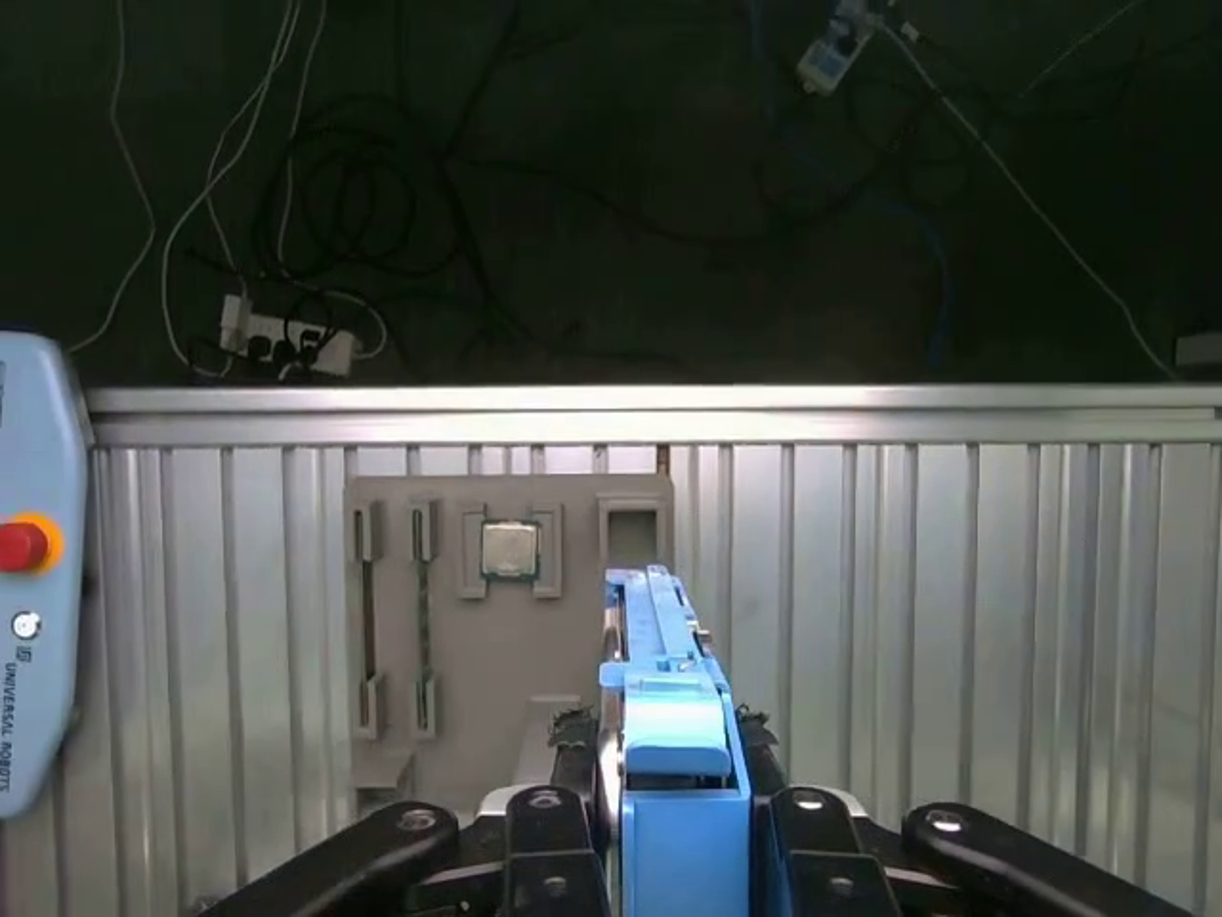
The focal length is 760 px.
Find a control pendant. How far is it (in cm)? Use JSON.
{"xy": [29, 595], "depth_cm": 44.9}
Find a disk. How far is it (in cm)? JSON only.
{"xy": [673, 767], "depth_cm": 12.5}
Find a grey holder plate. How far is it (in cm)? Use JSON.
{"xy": [575, 660], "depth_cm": 48.0}
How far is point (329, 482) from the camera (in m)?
0.481
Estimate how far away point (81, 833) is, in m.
0.494
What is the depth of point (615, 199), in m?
1.280
